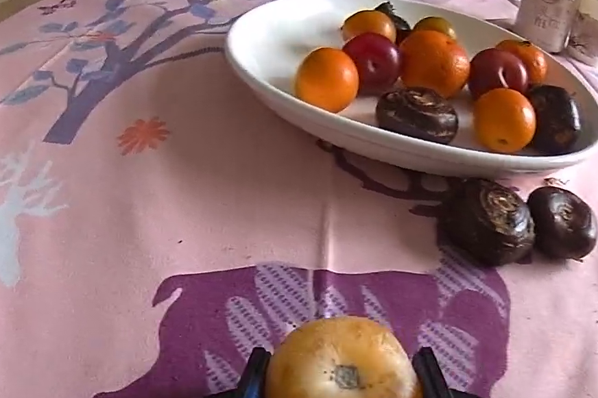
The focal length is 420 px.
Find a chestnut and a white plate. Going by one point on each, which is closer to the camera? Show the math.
Chestnut: at (416, 113), depth ~ 19.8 cm
White plate: at (276, 35), depth ~ 27.1 cm
Depths: 19.8 < 27.1
Answer: chestnut
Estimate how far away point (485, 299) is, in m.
0.17
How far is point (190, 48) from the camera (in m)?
0.29
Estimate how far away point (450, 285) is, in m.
0.17
